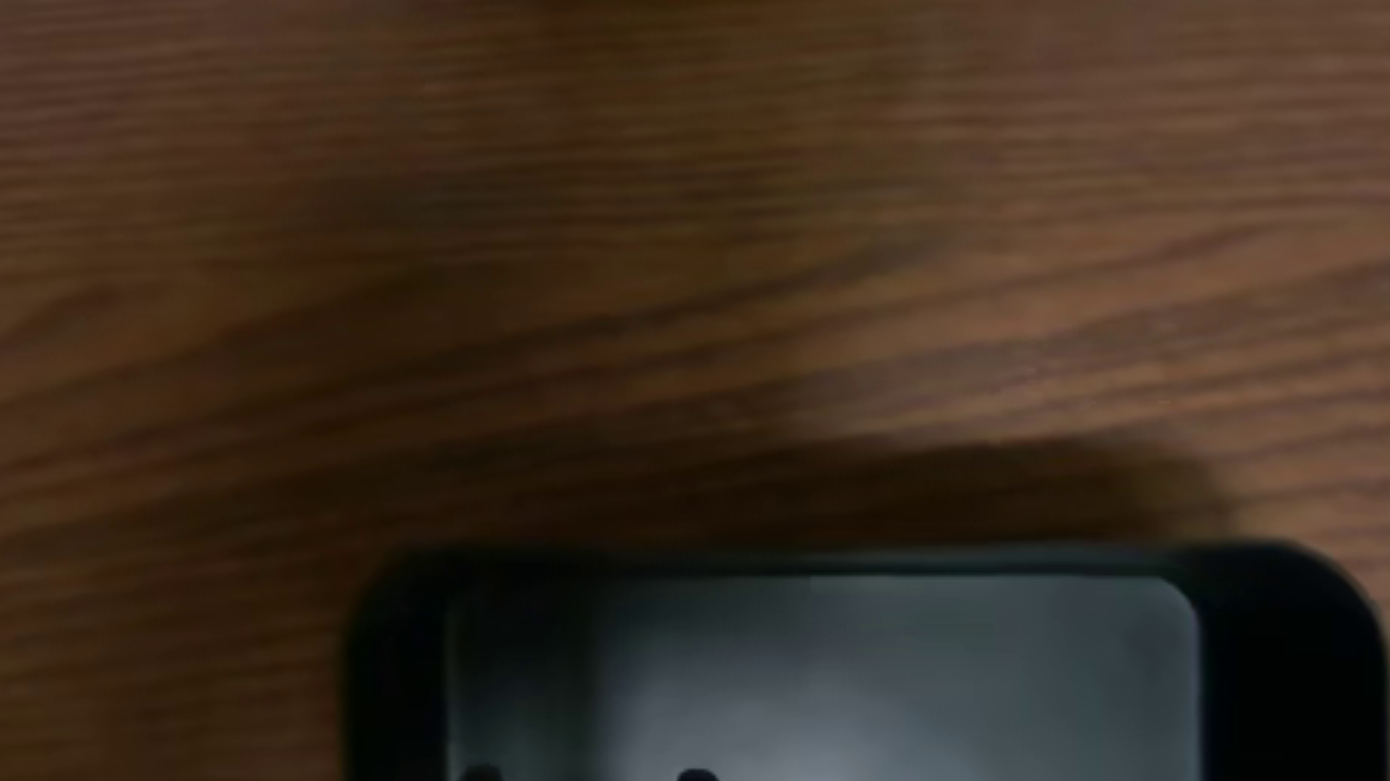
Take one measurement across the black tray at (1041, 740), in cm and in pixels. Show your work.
Physical span ≈ 18.6 cm
Edge pixels: (348, 773), (1388, 773)
Span in pixels = 1388 - 348 = 1040 px
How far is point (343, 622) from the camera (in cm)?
22.4
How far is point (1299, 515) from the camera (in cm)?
20.9
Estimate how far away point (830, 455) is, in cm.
21.7
